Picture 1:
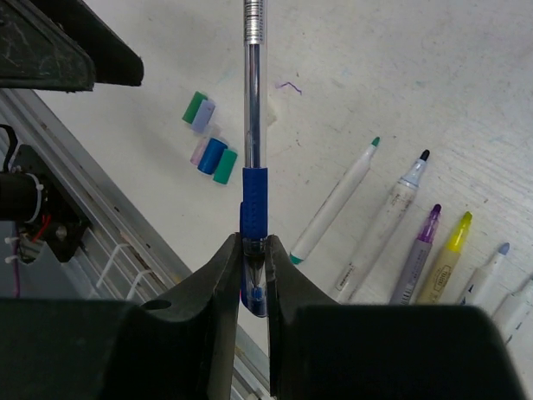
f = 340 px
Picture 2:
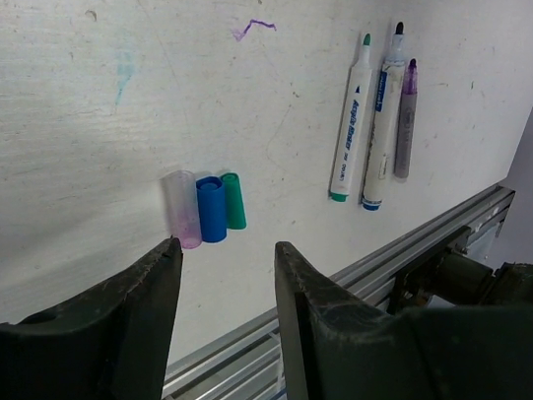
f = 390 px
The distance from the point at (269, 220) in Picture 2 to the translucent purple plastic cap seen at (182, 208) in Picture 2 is 7.3 cm.
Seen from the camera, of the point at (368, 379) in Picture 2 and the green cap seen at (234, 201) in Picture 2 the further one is the green cap seen at (234, 201) in Picture 2.
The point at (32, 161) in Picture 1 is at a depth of 47.6 cm.
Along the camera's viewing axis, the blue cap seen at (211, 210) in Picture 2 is 19.0 cm out.
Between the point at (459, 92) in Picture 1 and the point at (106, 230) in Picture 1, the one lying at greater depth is the point at (106, 230) in Picture 1.
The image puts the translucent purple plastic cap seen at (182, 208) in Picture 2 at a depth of 18.9 cm.
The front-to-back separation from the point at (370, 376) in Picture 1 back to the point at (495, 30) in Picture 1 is 18.1 cm.
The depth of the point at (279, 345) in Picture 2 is 32.5 cm.
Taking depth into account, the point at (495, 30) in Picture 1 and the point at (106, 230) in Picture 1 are 40.9 cm apart.
